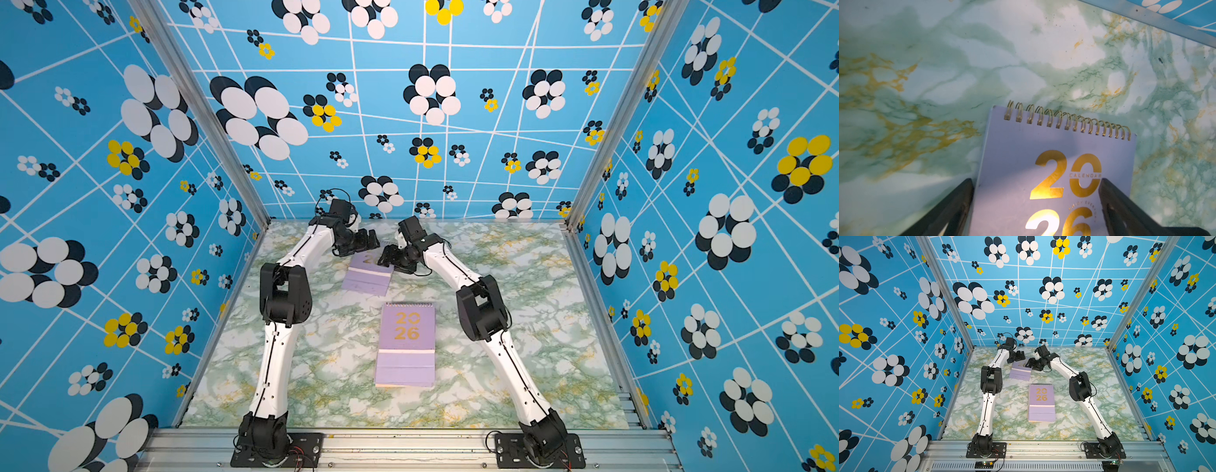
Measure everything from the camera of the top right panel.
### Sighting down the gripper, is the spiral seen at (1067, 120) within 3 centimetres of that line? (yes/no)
No.

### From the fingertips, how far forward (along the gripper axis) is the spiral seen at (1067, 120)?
3.8 centimetres.

